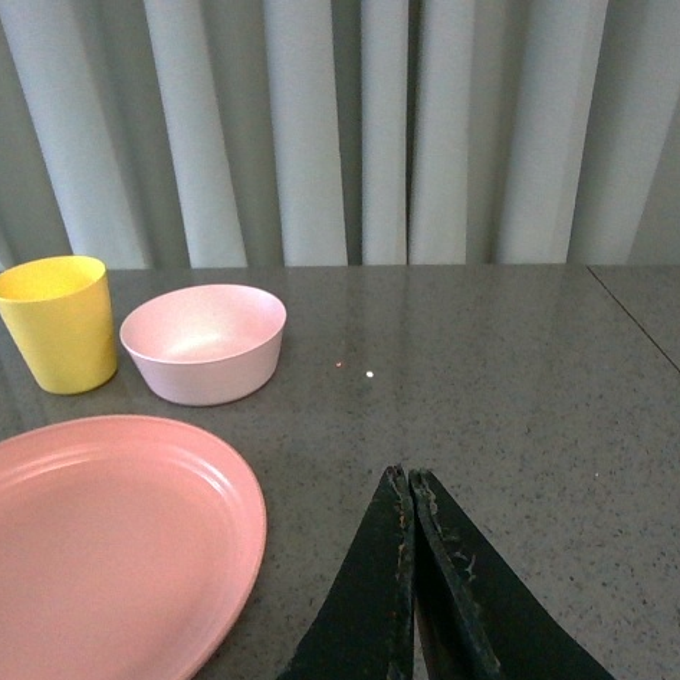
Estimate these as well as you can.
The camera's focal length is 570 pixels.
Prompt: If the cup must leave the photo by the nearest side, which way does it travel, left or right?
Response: left

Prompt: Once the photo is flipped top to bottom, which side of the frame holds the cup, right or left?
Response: left

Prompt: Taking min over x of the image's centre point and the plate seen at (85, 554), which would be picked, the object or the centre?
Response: the object

